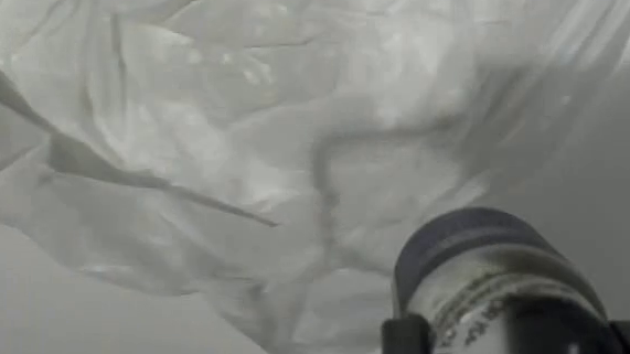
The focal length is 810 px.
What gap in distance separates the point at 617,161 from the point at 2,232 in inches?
11.47

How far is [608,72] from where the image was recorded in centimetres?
32.4

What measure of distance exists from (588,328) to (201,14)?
230mm

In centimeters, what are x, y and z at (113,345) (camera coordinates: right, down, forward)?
(-10.5, 8.9, 42.6)

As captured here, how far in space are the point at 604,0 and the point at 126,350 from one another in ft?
0.94

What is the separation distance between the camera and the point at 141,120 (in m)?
0.35

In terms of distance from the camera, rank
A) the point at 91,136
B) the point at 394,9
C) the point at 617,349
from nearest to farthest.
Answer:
1. the point at 617,349
2. the point at 394,9
3. the point at 91,136

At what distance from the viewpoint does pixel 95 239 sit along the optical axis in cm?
37.4

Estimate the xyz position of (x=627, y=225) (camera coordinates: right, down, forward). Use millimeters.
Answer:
(139, 21, 353)

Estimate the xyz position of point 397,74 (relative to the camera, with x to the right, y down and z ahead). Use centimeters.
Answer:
(3.3, -4.1, 32.8)

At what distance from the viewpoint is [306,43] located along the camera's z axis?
33.1 centimetres

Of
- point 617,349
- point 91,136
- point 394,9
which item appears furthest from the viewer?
point 91,136

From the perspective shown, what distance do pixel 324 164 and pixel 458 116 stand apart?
0.194 feet

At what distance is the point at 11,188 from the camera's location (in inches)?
14.52

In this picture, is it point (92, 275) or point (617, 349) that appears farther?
point (92, 275)

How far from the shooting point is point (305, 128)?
34.1cm

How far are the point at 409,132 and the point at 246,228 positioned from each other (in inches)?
3.29

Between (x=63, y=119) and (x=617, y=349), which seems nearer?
(x=617, y=349)

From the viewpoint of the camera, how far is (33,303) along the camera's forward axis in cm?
42.3

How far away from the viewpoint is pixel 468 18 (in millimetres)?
318

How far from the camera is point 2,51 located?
0.36m

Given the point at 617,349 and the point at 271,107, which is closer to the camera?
the point at 617,349

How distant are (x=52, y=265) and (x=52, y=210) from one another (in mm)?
51
